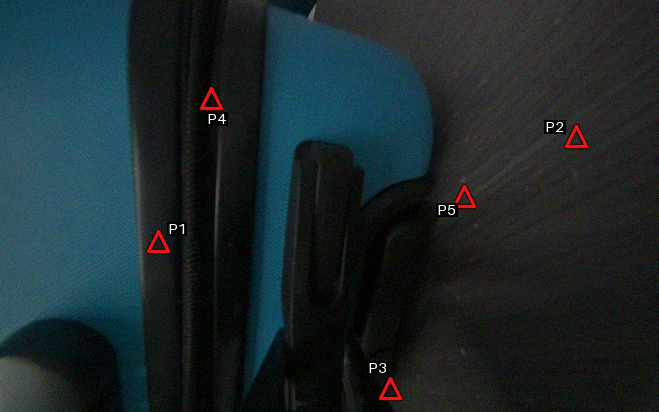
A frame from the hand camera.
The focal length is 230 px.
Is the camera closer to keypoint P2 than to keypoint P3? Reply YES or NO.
YES
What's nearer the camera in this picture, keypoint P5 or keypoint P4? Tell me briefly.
Keypoint P4, by the look of it.
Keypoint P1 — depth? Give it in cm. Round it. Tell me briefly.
The depth is 7 cm.
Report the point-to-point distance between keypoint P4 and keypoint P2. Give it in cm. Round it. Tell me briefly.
Looks like 11 cm.
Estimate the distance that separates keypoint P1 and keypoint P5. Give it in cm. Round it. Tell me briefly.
Around 12 cm.
